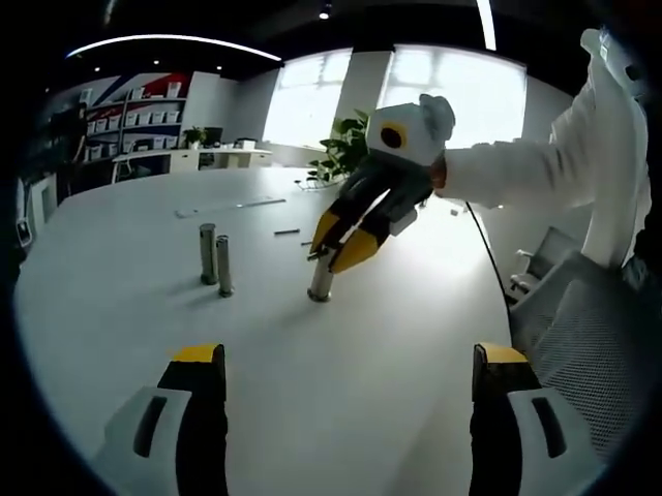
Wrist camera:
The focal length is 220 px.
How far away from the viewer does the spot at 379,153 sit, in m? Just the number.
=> 0.208
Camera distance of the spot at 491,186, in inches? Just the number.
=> 8.9
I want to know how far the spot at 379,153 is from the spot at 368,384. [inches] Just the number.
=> 8.5
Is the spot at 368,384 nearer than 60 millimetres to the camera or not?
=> No.
